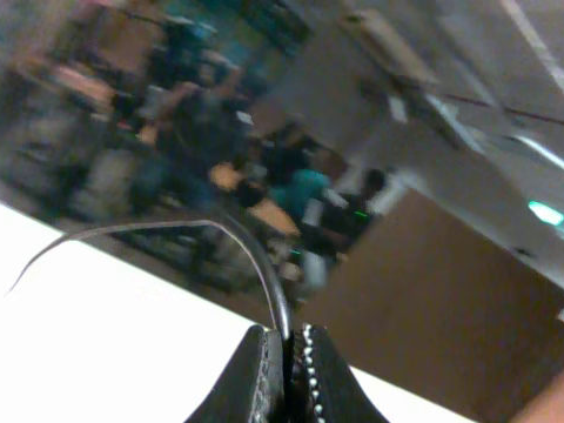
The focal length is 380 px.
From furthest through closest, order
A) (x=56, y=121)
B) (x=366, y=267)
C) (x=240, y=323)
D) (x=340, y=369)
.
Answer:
(x=56, y=121), (x=366, y=267), (x=240, y=323), (x=340, y=369)

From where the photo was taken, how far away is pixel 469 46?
291.0 cm

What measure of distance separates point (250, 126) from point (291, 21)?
1057 millimetres

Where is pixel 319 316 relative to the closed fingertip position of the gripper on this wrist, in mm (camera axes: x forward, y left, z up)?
(1474, -152, -399)

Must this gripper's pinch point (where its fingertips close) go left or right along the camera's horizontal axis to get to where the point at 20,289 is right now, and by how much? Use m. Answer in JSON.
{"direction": "left", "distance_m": 0.309}

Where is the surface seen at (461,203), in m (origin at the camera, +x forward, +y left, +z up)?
(3.618, -1.717, 0.073)

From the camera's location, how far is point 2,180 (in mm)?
2060

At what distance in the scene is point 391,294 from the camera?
1.329m

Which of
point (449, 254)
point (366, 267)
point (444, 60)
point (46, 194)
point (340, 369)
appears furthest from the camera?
point (444, 60)

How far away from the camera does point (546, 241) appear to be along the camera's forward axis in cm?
334.0

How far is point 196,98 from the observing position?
270.0cm

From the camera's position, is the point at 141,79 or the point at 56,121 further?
the point at 141,79

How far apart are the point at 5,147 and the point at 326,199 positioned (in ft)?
6.870

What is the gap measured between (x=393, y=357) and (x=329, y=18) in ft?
9.735

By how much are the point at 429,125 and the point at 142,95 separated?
2682mm

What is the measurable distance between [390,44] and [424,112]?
75.1 centimetres

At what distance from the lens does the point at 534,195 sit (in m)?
3.422

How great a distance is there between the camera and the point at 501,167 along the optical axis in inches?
139.45

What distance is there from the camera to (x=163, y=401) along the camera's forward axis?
0.574 metres

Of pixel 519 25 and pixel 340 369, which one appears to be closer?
pixel 340 369

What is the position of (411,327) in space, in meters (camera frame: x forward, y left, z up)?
(1.203, -0.413, -0.368)

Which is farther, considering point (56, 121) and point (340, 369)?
point (56, 121)

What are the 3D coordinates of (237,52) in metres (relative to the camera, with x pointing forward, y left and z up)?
(3.123, 0.359, 1.302)

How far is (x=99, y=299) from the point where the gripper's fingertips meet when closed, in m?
0.456

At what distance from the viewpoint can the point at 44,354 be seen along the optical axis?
0.492 m

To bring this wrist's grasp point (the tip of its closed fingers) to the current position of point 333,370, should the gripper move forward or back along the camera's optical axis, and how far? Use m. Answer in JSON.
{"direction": "back", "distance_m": 0.026}

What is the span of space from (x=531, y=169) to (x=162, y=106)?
10.151ft
